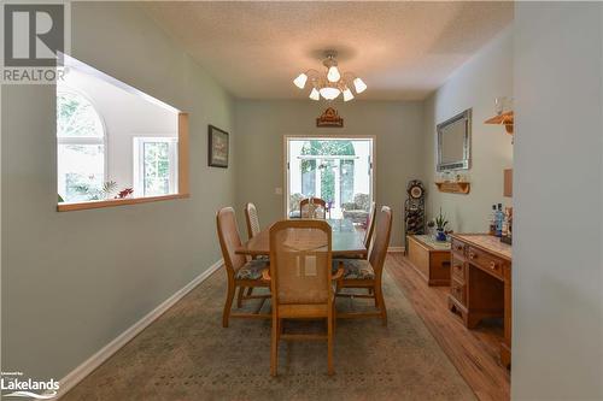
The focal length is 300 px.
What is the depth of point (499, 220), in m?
2.471
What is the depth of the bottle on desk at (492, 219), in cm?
262.7
